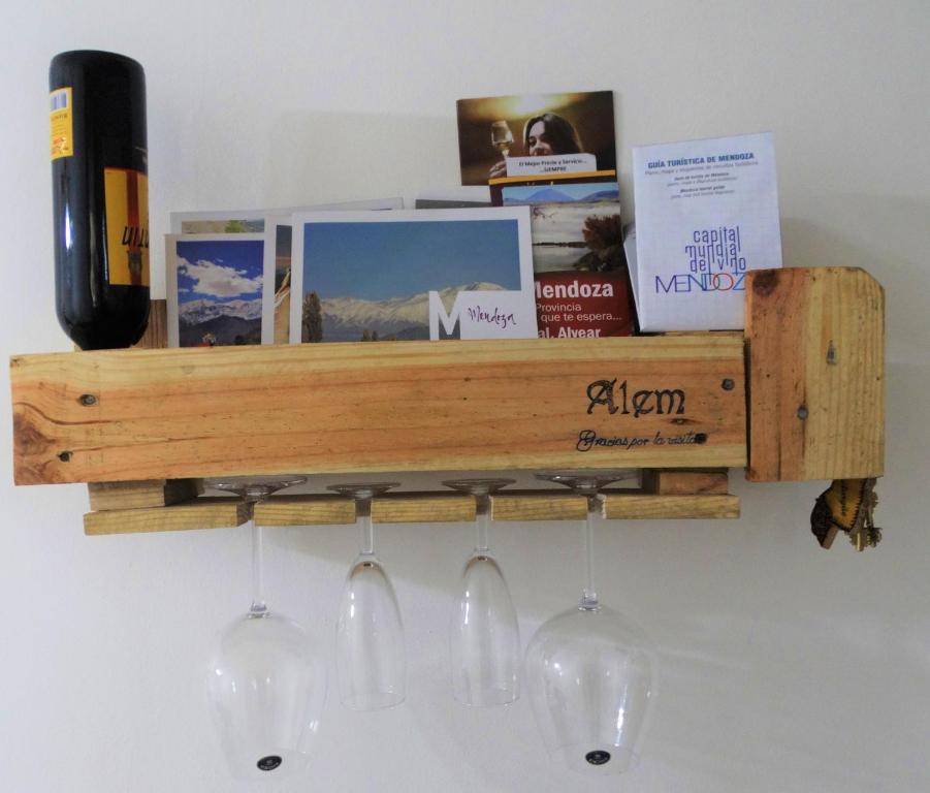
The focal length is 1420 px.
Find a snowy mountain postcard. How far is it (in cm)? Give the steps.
Position in the image: (412, 275)
Opposite edges: (292, 279), (532, 273)
Size in the image = sqrt((532 - 292)^2 + (279 - 273)^2) = 240 px
Physical size ≈ 18.8 cm
Depth = focal length * physical size / size in the image = 1420 * 18.8 / 240 = 111.2 cm
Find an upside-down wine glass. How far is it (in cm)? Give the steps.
Position in the image: (590, 665)
Opposite edges: (584, 471), (595, 772)
Size in the image = sqrt((595 - 584)^2 + (772 - 471)^2) = 301 px
Physical size ≈ 22.2 cm
Depth = focal length * physical size / size in the image = 1420 * 22.2 / 301 = 104.7 cm
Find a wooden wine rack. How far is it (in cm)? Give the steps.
Position in the image: (469, 417)
Opposite edges: (17, 442), (877, 386)
Size in the image = sqrt((877 - 17)^2 + (442 - 386)^2) = 862 px
Physical size ≈ 62.6 cm
Depth = focal length * physical size / size in the image = 1420 * 62.6 / 862 = 103.1 cm
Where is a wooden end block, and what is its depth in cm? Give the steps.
Position in the image: (815, 375)
Opposite edges: (815, 267), (818, 478)
Size in the image = sqrt((818 - 815)^2 + (478 - 267)^2) = 211 px
Physical size ≈ 15.4 cm
Depth = focal length * physical size / size in the image = 1420 * 15.4 / 211 = 103.6 cm
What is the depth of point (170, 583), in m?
1.187
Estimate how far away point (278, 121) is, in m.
1.186
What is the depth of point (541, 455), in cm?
103.2
